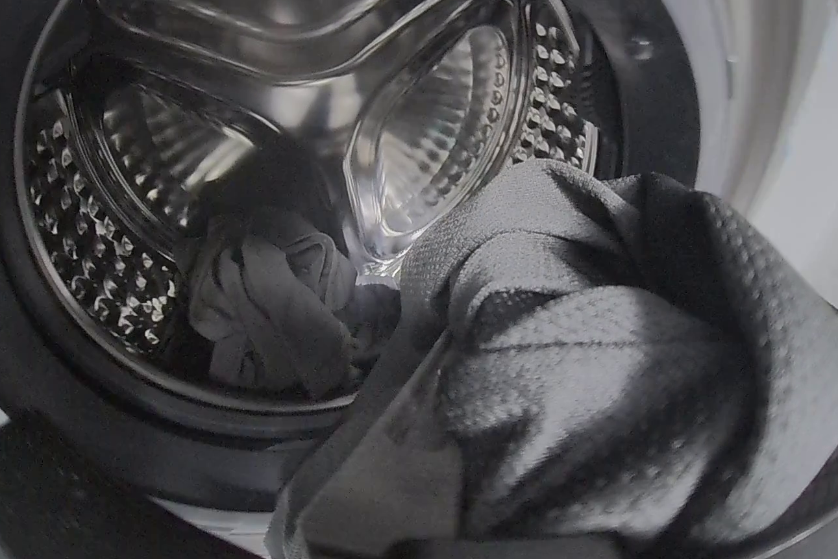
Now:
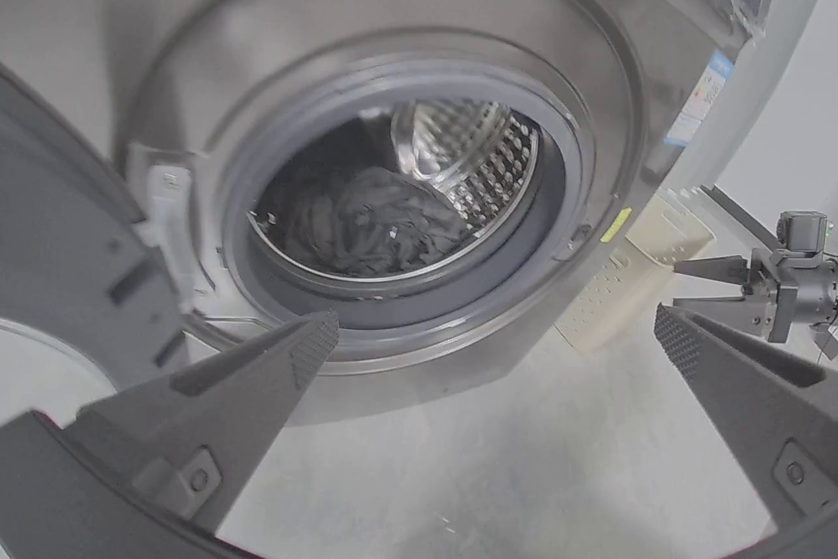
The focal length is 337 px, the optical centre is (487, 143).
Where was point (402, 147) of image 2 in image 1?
[363, 188]
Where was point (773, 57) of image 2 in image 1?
hidden
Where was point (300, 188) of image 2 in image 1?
[205, 245]
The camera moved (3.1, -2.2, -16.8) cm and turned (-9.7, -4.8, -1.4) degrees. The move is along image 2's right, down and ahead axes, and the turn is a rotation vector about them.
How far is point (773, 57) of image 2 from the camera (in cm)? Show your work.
Same point in image 1: hidden, so can't triangulate
Depth ~ 159.5 cm
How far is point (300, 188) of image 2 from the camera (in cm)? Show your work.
Same point in image 1: (205, 245)
Lens distortion: too large to triangulate
Depth ~ 44.5 cm
